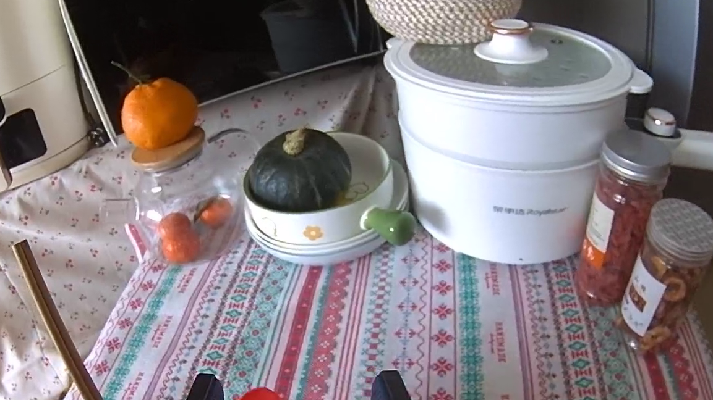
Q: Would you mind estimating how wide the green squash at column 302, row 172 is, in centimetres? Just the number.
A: 10.4
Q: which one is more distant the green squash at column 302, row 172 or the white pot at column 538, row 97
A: green squash
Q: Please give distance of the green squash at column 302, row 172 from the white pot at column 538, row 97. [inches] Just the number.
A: 8.9
